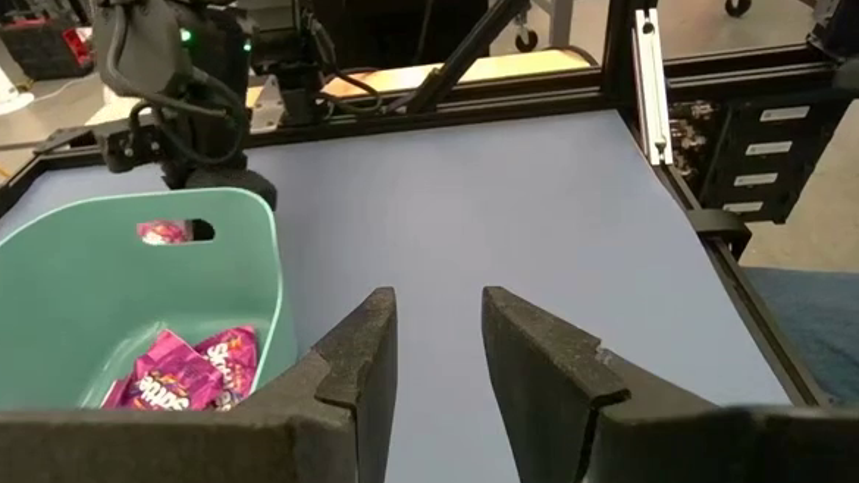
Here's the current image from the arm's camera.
Query: To line up with the green bin at pixel (41, 329), should the gripper sidestep left or right?
Result: Left.
Query: Please say whether the green bin at pixel (41, 329) appears left or right of the pink packet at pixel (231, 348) in the photo.
Result: Left.
Query: Approaching the green bin at pixel (41, 329): gripper up or down in frame?
Result: Down.
